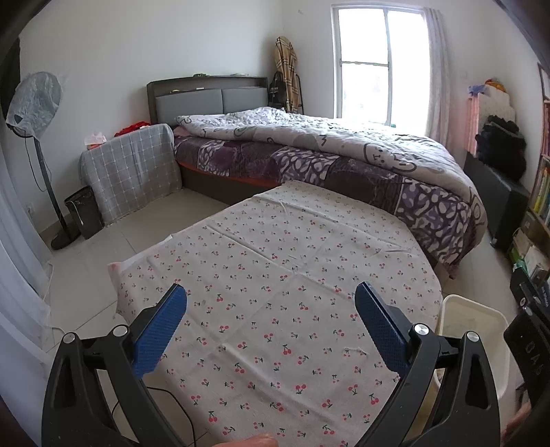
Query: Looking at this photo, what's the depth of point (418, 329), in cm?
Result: 6.2 cm
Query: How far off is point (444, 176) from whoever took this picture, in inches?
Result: 20.3 in
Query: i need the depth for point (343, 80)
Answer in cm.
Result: 217.0 cm
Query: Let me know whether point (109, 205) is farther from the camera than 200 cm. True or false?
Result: false
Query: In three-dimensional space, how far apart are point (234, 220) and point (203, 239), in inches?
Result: 4.3 in
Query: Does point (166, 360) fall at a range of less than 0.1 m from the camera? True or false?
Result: false
